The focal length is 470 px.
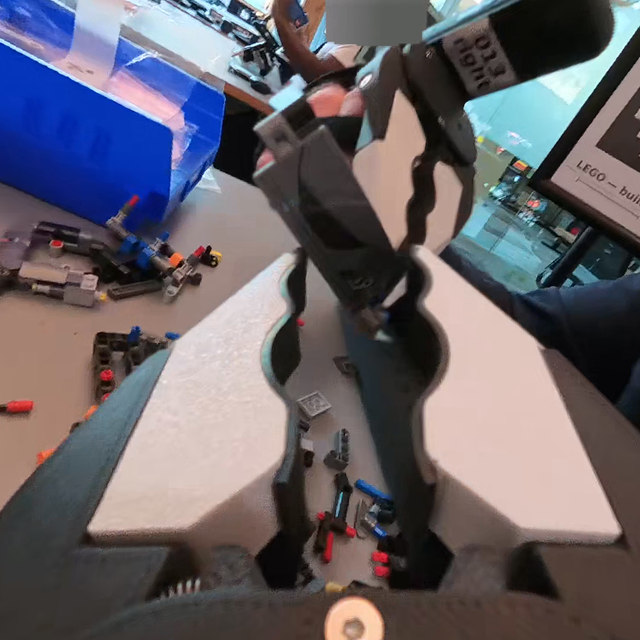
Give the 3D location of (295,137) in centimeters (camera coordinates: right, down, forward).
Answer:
(-0.6, -4.7, 12.0)

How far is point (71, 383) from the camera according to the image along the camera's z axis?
26.4 centimetres

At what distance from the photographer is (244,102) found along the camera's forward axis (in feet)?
4.886

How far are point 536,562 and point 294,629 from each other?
0.031m

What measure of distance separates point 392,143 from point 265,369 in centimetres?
14.4

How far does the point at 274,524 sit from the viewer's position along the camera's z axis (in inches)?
2.96

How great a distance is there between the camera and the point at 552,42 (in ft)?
0.704

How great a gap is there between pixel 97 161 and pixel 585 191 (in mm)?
632

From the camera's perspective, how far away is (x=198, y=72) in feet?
1.657

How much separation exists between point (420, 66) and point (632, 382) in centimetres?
31.2

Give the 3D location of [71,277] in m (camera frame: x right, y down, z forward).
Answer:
(-0.150, -0.027, 0.304)

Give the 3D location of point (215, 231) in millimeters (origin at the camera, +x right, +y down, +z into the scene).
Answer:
(-103, -91, 486)

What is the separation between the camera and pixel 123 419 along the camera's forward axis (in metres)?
0.082

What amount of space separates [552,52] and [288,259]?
193 millimetres

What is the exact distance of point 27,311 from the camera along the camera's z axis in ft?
0.952

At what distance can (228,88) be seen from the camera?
1.460 meters

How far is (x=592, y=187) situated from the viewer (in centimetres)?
65.1
